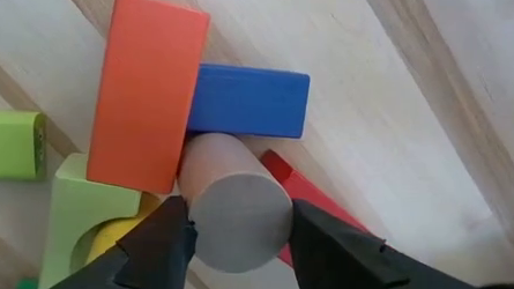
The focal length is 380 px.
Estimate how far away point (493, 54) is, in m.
0.16
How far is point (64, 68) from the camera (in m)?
0.14
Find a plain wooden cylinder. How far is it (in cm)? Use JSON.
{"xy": [239, 204], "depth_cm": 9.8}
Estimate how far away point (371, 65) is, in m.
0.15
